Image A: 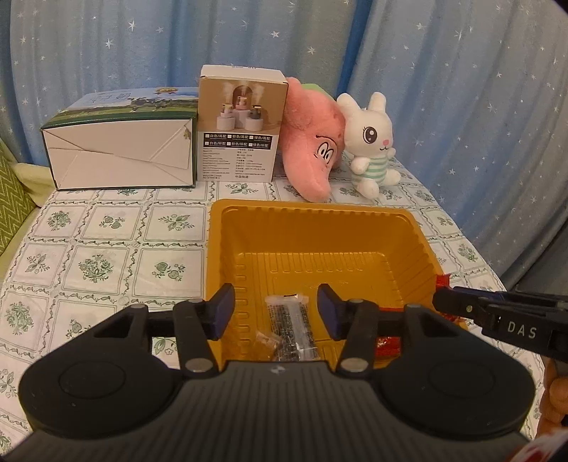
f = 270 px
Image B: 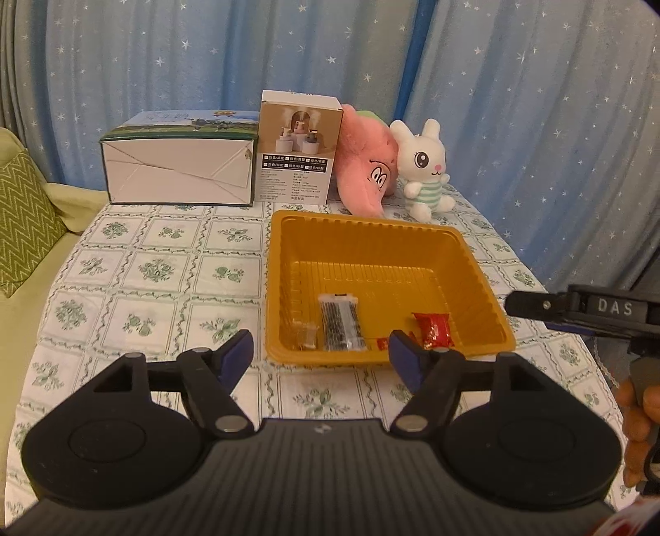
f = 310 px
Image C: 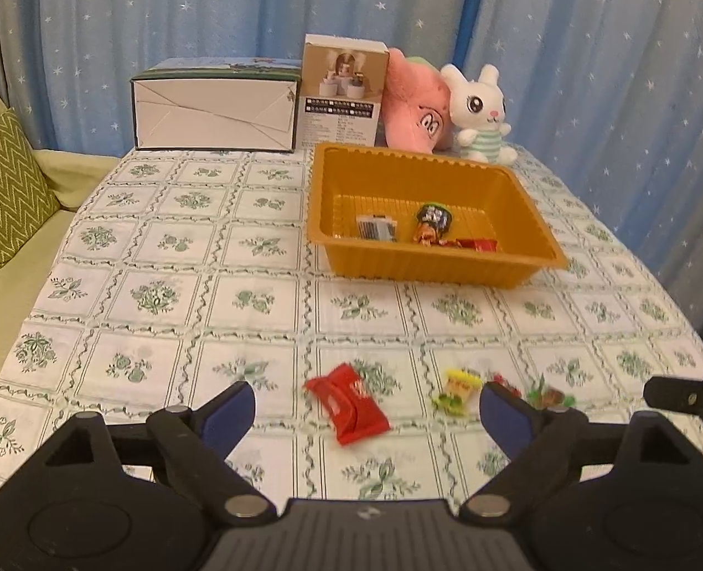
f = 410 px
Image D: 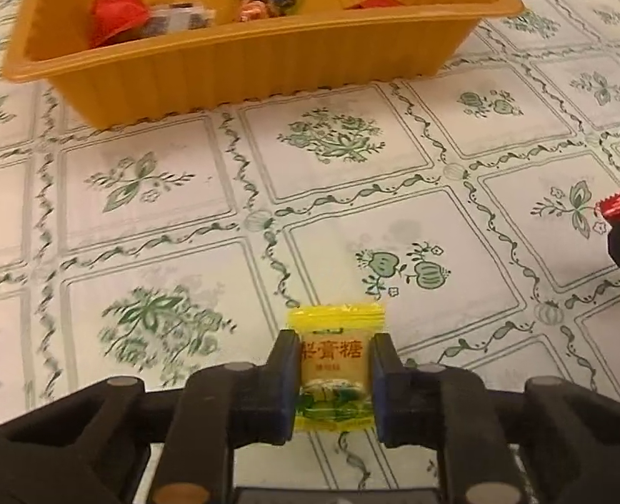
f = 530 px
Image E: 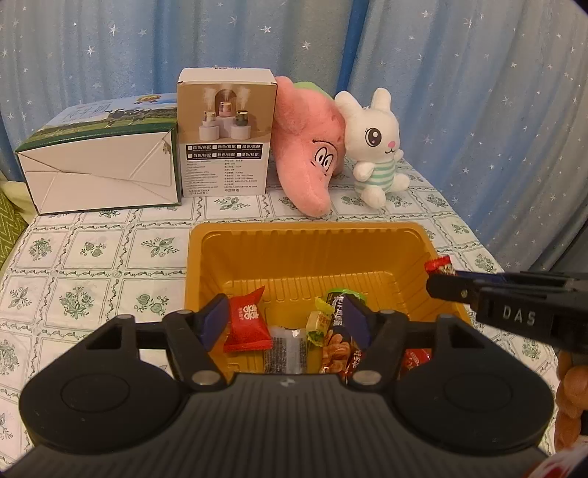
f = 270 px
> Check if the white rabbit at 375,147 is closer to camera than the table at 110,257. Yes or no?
No.
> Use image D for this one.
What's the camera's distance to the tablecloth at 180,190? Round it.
Approx. 24cm.
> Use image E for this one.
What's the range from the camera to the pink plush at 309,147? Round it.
Approx. 40cm.
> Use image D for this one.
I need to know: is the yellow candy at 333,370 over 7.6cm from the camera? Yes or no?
Yes.
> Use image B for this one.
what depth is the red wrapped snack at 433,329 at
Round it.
Approx. 33cm.
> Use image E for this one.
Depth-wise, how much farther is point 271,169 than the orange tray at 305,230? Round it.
Approx. 17cm.
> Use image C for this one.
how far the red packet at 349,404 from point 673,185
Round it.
Approx. 111cm.
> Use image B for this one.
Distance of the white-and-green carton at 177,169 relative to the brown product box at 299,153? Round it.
Approx. 20cm.
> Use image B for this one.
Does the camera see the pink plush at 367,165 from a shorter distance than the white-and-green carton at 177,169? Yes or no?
No.
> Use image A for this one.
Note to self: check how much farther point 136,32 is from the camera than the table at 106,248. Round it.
Approx. 18cm.
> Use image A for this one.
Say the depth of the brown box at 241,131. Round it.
Approx. 39cm.
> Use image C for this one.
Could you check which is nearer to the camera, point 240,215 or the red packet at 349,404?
The red packet at 349,404.
